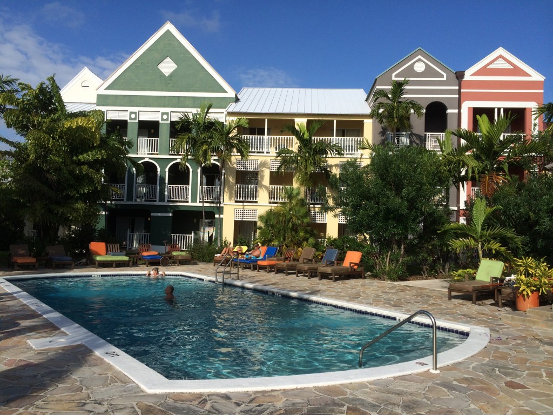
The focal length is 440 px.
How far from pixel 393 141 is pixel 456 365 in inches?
712

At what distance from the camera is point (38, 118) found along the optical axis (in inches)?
716

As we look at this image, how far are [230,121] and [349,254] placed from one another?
9.67 metres

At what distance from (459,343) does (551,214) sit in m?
6.66

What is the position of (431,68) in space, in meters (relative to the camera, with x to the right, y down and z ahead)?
(8.06, -7.25, 23.03)

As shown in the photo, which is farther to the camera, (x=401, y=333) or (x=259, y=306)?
(x=259, y=306)

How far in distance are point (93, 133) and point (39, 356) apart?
46.8 feet

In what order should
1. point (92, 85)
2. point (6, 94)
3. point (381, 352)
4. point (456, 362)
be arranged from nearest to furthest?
point (456, 362) < point (381, 352) < point (6, 94) < point (92, 85)

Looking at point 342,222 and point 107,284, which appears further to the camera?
point 342,222

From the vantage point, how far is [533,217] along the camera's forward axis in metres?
12.3

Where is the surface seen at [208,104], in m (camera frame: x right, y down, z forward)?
(-3.41, -5.18, 22.25)

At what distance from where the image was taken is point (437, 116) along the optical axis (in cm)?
2414

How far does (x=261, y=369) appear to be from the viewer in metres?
6.43

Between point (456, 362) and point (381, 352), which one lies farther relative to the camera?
point (381, 352)

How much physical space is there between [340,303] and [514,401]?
6.25 meters

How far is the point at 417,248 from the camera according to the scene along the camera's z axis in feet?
53.9

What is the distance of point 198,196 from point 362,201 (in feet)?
39.2

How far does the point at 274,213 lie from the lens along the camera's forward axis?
68.5 ft

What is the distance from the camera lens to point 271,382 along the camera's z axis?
4980mm

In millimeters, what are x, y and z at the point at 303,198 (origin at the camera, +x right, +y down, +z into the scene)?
(1380, -478, 22359)

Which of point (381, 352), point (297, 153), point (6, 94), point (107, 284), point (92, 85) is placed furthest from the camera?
point (92, 85)

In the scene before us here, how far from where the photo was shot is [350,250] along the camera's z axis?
1812 cm

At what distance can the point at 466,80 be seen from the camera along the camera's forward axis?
894 inches
